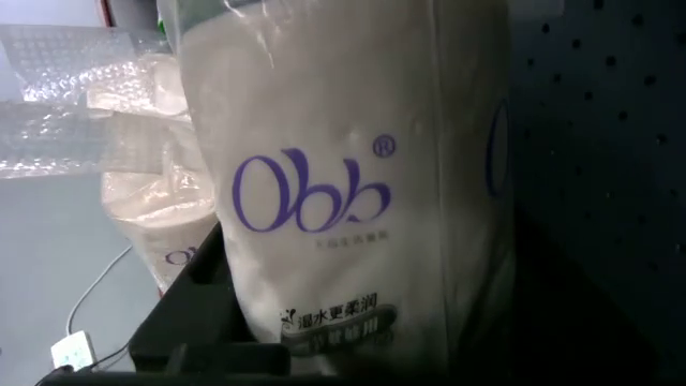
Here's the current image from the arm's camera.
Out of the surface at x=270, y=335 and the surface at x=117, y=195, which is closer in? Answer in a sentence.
Between the surface at x=270, y=335 and the surface at x=117, y=195, the one that comes first in depth is the surface at x=270, y=335.
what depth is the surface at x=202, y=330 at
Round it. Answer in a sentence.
In this image, the depth of the surface at x=202, y=330 is roughly 8cm.
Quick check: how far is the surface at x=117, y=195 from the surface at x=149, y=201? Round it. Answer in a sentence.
The straight-line distance between the surface at x=117, y=195 and the surface at x=149, y=201 is 2cm.
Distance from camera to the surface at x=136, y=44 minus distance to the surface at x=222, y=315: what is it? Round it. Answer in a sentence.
In this image, the surface at x=136, y=44 is behind the surface at x=222, y=315 by roughly 15cm.
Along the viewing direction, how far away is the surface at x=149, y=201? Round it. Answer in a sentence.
Along the camera's viewing axis, the surface at x=149, y=201 is 17cm out.
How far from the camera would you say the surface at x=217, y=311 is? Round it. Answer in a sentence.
In this image, the depth of the surface at x=217, y=311 is roughly 8cm.
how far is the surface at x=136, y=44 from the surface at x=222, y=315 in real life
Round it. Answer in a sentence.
The actual distance between the surface at x=222, y=315 and the surface at x=136, y=44 is close to 23cm.
